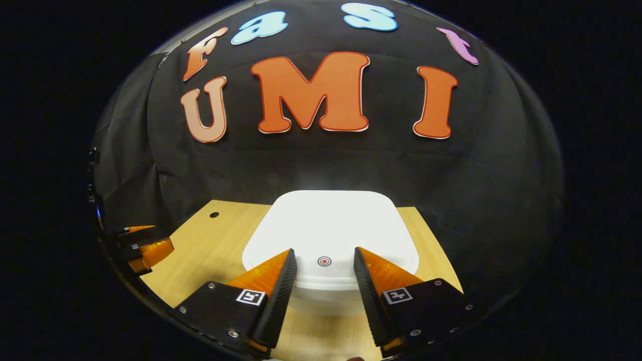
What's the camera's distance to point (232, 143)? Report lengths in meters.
0.540 m

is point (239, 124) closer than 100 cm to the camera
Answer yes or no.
yes

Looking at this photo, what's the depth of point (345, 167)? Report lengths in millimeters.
562 mm

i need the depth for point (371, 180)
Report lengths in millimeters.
587 mm

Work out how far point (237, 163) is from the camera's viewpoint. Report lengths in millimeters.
603 mm

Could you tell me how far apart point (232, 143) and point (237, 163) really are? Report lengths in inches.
4.1 in

